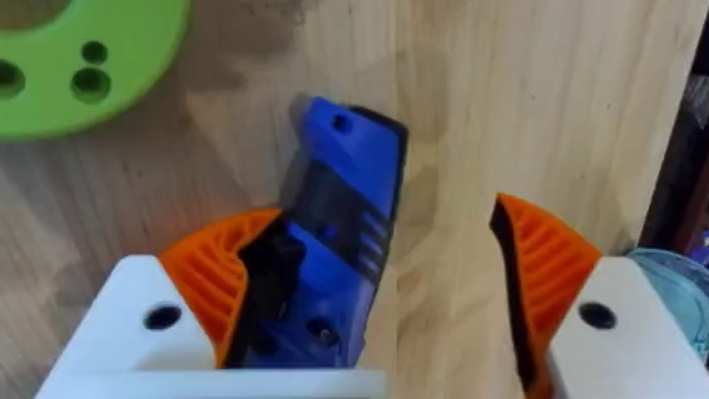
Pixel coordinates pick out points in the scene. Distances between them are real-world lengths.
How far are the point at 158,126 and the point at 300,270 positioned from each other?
3.03 inches

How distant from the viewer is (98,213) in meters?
0.157

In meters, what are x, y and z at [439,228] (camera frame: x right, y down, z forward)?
(0.049, 0.017, 0.263)

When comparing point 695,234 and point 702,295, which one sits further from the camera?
point 695,234

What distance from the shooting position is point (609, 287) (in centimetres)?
14.2

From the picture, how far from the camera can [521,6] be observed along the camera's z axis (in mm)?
231

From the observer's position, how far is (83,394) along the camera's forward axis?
0.379 ft

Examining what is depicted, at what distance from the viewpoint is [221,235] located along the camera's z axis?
18.0cm

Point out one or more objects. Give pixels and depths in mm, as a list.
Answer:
- screwdriver (332, 229): 187 mm
- green disc (70, 41): 119 mm

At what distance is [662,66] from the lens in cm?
34.0

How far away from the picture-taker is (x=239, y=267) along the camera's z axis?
6.61 inches

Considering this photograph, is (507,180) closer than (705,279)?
Yes

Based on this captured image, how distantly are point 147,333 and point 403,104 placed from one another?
0.463ft

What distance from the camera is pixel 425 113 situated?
22.2 cm

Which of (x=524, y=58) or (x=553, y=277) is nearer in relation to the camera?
(x=553, y=277)

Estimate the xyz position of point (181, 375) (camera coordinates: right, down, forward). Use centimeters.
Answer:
(-4.3, 4.4, 11.5)

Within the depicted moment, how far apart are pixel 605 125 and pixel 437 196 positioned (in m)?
0.163

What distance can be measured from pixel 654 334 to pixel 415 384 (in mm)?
213
